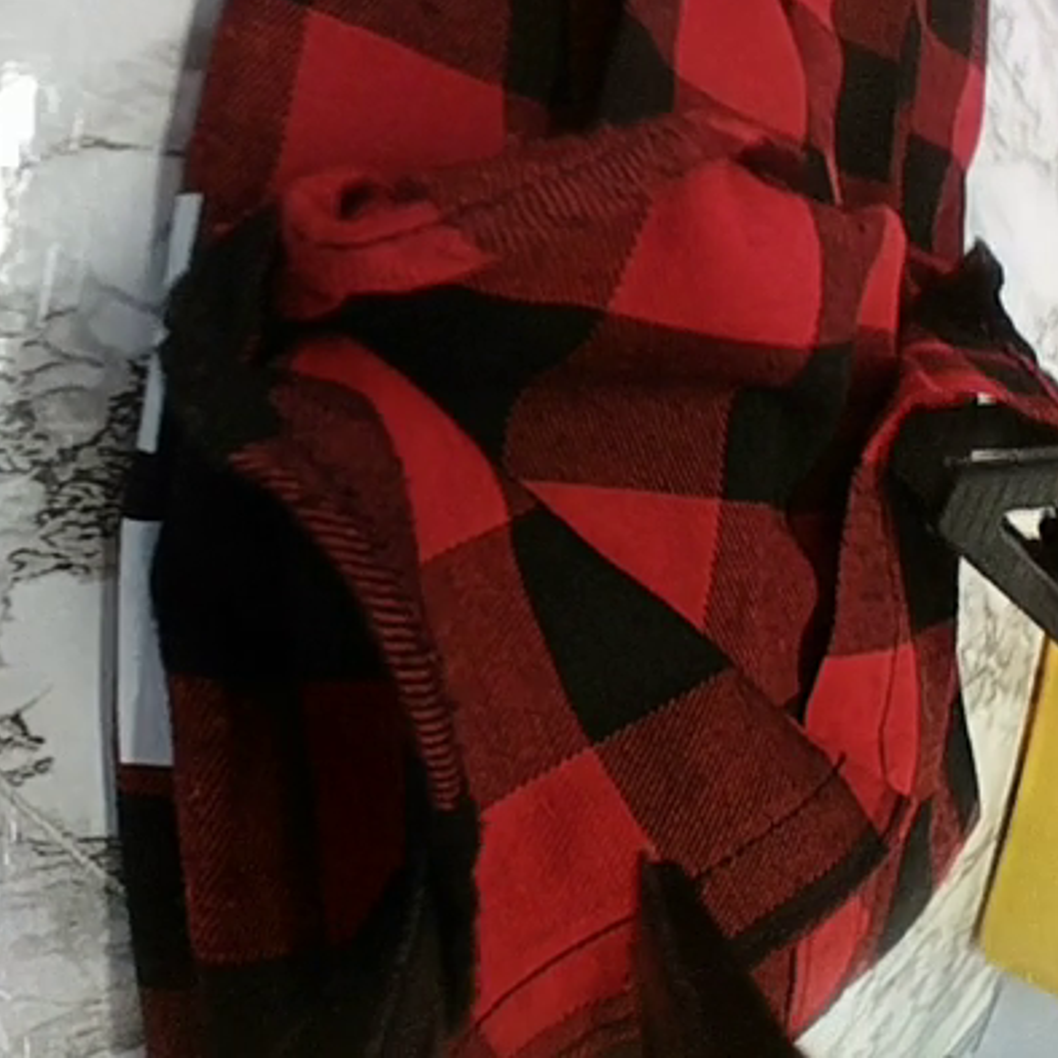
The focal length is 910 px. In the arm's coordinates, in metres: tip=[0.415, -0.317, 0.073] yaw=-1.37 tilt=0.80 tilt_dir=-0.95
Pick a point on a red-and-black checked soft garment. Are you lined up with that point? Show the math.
Red-and-black checked soft garment: pixel (575, 299)
Going straight down, the gripper lands at: (271, 725)
Gap right in the picture ≈ 0.025 m
Gap up in the picture ≈ 0.066 m
Picture right, in the arm's axes = (cos(yaw), sin(yaw)) = (cos(-1.37), sin(-1.37)) = (0.199, -0.980)
Picture up, in the arm's axes = (-sin(yaw), cos(yaw)) = (0.980, 0.199)
Move = gap right × picture right + gap up × picture up = 0.025 × (0.199, -0.980) + 0.066 × (0.980, 0.199) = (0.070, -0.011) m
Goal = tip + move = (0.415, -0.317) + (0.070, -0.011) = (0.485, -0.328) m
Distance to move = √(0.070² + (-0.011)²) = 0.071 m
Lined up (within 0.02 m)? 0.071 ≥ 0.02, so no
